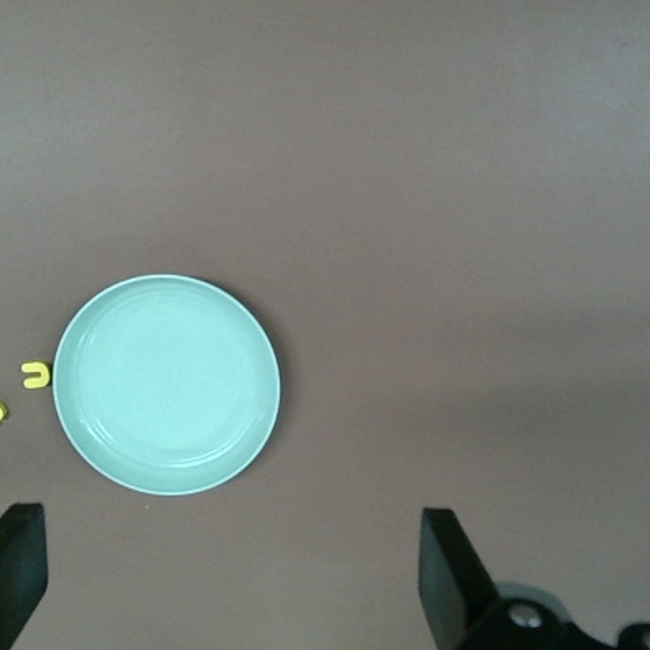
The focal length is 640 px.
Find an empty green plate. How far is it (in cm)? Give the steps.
Pixel: (167, 384)
Endpoints: (85, 304), (247, 465)
Apparent size = √((247 − 85)² + (465 − 304)²) = 228 px
True size ≈ 19.9 cm
Depth = focal length × true size / apparent size = 640 × 19.9 / 228 = 55.9 cm
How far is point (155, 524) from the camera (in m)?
0.60
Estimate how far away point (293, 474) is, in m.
0.59
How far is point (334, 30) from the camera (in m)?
0.53
